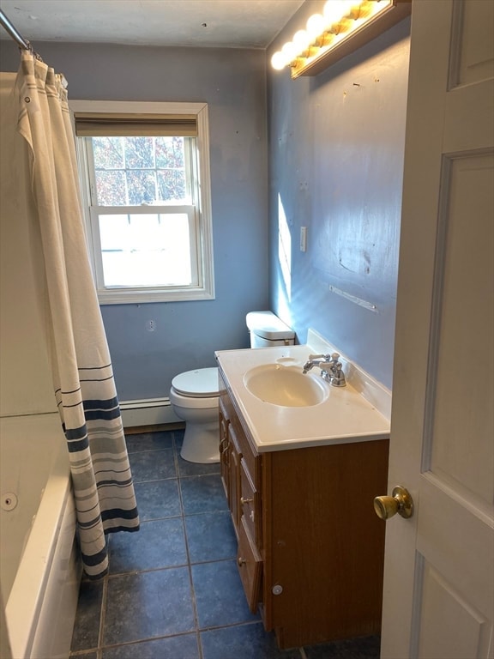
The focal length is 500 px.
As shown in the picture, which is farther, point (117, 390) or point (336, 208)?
point (117, 390)

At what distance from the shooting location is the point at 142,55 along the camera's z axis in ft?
9.24

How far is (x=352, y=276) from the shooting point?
6.13 feet

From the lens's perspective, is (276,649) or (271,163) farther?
(271,163)

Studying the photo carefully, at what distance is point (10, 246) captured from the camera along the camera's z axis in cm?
206

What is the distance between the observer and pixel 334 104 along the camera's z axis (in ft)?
6.35

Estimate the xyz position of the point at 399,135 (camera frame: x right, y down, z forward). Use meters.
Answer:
(0.45, -0.57, 1.48)

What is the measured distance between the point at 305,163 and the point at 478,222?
5.64ft

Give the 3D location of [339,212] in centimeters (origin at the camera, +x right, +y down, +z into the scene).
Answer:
(36, -46, 197)

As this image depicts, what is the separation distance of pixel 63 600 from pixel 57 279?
1.07 metres

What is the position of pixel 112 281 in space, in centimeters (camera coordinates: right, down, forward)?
(-84, -30, 314)

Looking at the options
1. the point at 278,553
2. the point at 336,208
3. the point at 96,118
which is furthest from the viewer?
the point at 96,118

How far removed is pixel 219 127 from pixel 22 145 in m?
1.31

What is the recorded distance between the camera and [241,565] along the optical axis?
6.15 feet

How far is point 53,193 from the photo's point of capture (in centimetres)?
174

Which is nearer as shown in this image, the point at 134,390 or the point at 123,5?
the point at 123,5

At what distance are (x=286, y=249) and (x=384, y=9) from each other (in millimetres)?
1470

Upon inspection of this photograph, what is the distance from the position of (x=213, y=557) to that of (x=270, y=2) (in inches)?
96.7

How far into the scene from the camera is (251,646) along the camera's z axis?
172 centimetres

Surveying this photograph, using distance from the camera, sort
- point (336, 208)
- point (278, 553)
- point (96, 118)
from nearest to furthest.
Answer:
point (278, 553), point (336, 208), point (96, 118)

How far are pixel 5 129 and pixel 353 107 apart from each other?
133 centimetres

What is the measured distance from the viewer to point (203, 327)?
3260 mm

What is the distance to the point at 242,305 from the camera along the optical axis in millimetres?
3266
